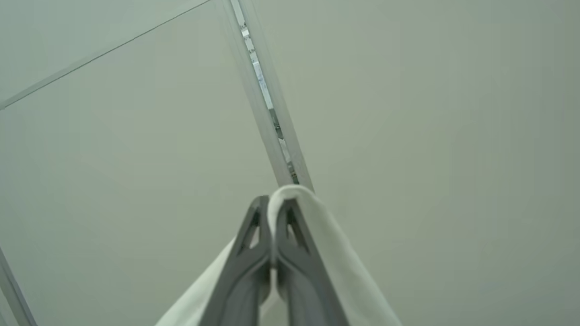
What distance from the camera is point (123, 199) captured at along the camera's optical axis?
56.7cm

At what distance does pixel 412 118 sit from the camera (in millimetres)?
505

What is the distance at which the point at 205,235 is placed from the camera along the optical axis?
0.562 meters

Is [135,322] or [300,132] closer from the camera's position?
[300,132]

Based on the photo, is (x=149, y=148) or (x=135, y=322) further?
(x=135, y=322)

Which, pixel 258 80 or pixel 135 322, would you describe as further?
pixel 135 322

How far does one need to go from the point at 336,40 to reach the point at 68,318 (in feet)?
2.376

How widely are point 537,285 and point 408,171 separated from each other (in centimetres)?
27.1

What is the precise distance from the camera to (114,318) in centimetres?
60.7

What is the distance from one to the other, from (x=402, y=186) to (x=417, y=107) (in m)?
0.118

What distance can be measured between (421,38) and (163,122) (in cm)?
41.3

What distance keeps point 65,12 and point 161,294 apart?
52.5 centimetres

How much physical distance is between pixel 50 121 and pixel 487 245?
758 millimetres

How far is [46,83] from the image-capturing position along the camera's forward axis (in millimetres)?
546

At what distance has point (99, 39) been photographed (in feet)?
1.728

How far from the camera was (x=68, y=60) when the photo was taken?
1.765 feet

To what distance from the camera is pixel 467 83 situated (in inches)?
19.34

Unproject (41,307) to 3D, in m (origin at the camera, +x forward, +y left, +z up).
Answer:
(0.617, 0.511, -0.298)

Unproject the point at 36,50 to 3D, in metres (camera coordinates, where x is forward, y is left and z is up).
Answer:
(0.540, 0.441, 0.197)

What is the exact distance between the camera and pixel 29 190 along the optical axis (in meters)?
0.578

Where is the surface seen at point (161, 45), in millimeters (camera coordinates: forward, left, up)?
(522, 205, 189)
